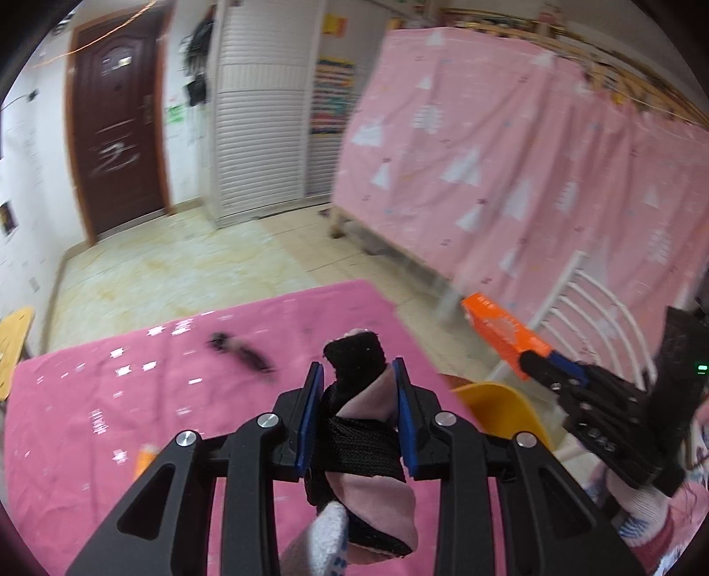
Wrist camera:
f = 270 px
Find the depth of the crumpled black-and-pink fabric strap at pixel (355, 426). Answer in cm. ~9.3 cm
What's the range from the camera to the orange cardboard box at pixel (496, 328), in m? ~0.202 m
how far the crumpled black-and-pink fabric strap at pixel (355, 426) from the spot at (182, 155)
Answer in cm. ~252.1 cm
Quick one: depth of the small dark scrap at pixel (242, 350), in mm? ~253 mm
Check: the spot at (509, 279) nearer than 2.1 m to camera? Yes
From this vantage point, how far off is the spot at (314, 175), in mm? ~2122 mm
